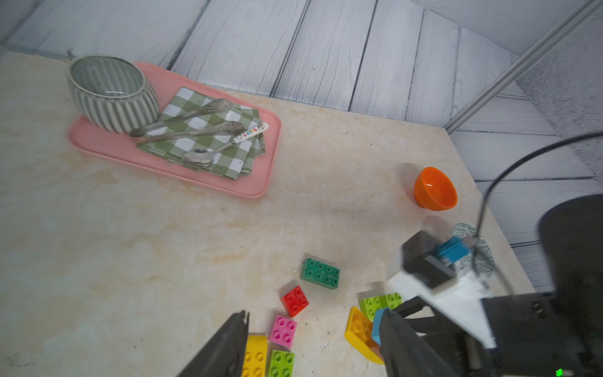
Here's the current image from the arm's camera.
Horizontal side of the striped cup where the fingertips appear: right
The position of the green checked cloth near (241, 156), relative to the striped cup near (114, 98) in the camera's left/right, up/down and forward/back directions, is 142 millimeters to the right, 56 millimeters down and 101 millimeters forward.
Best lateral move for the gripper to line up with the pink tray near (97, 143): left.
